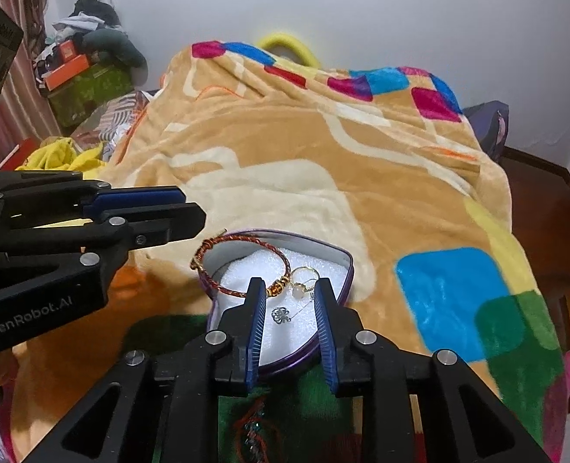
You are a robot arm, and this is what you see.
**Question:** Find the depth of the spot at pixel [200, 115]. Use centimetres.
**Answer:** approximately 44.1 centimetres

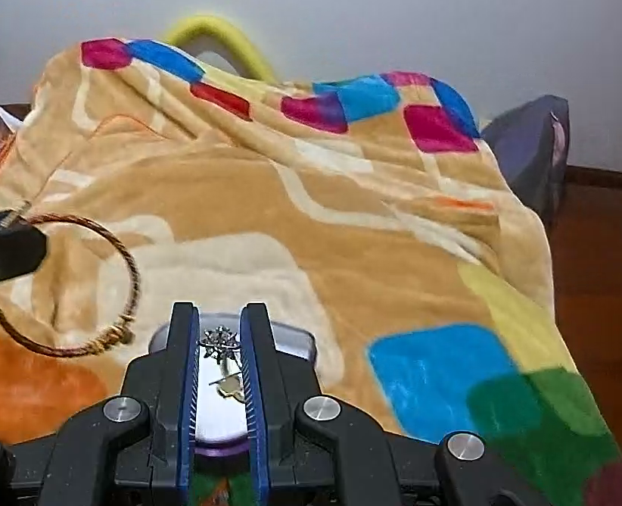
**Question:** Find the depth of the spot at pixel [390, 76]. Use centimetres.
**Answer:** approximately 79.6 centimetres

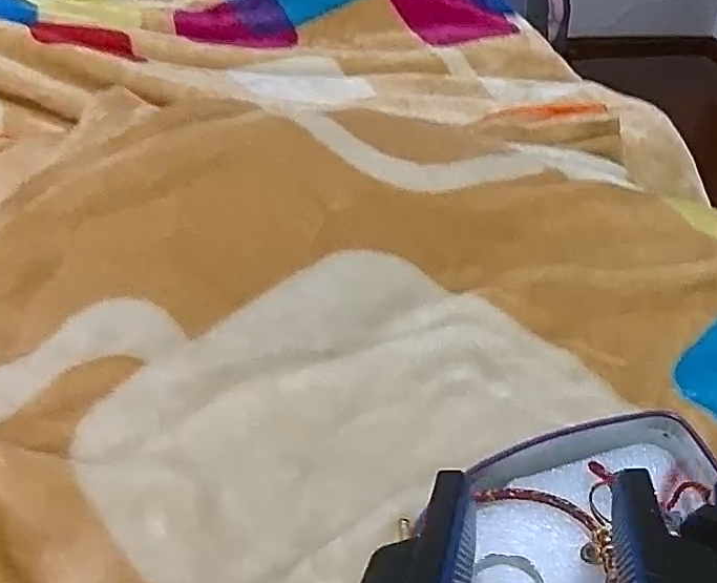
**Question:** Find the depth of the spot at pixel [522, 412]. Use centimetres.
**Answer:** approximately 22.3 centimetres

